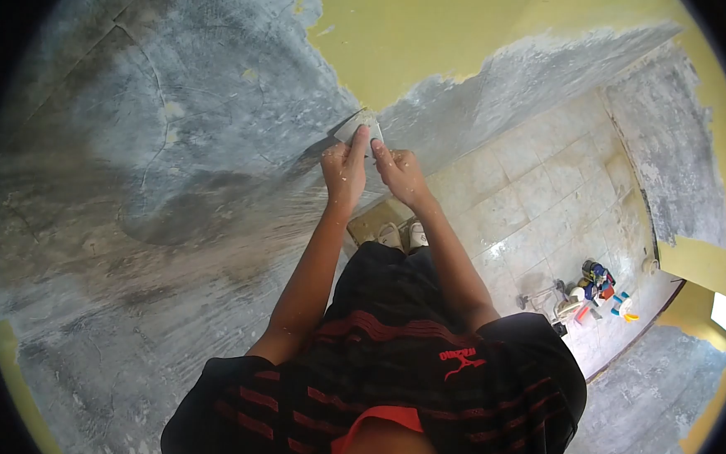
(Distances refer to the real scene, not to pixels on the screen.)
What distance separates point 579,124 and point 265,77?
2783 millimetres

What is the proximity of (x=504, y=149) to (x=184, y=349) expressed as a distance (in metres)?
2.437

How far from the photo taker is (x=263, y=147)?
321 millimetres

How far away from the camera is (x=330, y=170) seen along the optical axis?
1.267 feet

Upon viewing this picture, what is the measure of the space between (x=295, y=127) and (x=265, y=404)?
32.4cm

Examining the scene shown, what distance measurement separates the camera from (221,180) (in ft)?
1.074

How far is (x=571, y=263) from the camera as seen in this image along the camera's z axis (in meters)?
1.848

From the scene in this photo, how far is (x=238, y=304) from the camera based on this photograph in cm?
77.5

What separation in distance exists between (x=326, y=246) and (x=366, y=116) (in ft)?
0.696

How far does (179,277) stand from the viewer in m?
0.614

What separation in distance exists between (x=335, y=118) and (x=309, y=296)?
277 mm

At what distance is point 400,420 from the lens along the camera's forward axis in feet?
0.471

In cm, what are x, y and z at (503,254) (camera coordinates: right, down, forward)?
(123.7, 22.8, 200.4)

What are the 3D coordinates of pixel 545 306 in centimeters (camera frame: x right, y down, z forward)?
(173.4, 74.0, 189.1)

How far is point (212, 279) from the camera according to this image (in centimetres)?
73.1

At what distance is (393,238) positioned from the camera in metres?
1.371

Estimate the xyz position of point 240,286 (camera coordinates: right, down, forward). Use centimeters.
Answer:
(-44.9, 21.4, 84.3)
